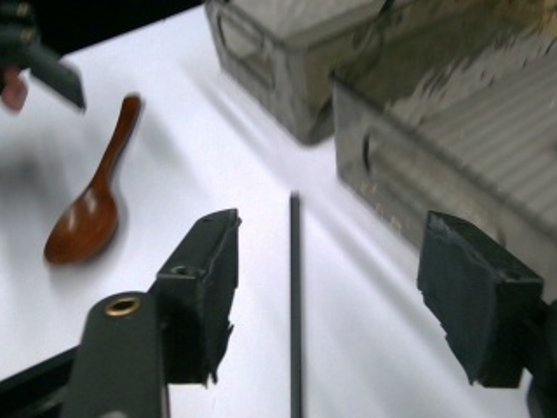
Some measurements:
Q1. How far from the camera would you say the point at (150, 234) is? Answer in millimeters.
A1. Its depth is about 248 mm.

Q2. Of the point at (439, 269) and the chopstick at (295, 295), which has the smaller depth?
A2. The nearer one is the point at (439, 269).

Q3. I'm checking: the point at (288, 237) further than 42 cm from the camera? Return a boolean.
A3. false

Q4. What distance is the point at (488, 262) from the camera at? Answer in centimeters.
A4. It's about 7.0 cm away.

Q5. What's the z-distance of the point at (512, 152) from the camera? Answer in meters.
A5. 0.241 m from the camera.

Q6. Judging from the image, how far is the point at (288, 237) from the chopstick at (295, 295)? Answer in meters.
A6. Roughly 0.038 m.

